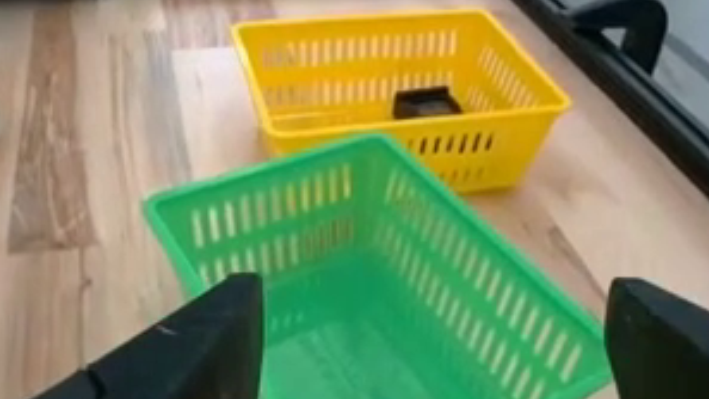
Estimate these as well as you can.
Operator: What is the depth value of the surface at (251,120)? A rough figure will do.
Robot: Estimated at 45 cm.
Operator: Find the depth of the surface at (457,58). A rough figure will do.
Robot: 46 cm from the camera.
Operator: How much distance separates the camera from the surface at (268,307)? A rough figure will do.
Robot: I'd estimate 34 cm.
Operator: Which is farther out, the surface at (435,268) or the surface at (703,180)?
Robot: The surface at (703,180) is further away.
